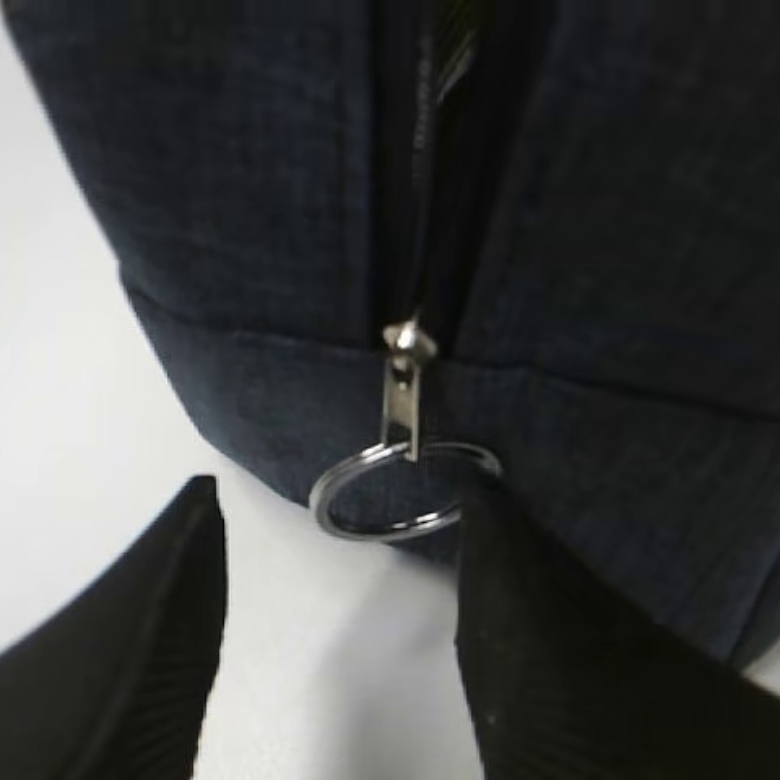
(1) How far is the zipper located at (439, 194) from the end effector fingertips?
[A] 2.3 inches [B] 4.4 inches
Solution: [A]
